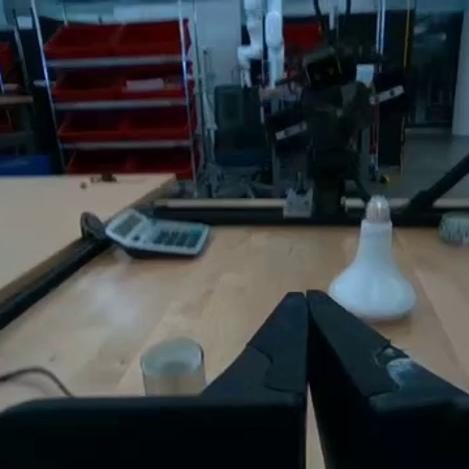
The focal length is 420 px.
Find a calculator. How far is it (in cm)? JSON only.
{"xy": [150, 239], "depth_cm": 64.6}
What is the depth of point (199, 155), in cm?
359.3
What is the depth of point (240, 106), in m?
3.506
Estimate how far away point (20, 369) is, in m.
0.384
